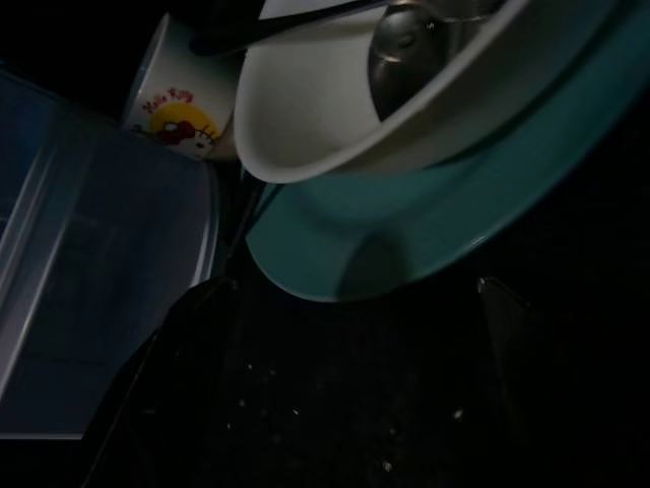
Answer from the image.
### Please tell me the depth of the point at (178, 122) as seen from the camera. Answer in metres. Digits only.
0.283

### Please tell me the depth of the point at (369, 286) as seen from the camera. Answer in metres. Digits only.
0.136

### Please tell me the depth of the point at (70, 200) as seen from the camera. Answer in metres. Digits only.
0.252

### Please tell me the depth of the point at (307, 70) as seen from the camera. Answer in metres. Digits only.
0.181

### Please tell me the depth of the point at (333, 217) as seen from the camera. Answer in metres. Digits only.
0.175

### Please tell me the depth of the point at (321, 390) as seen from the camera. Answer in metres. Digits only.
0.165

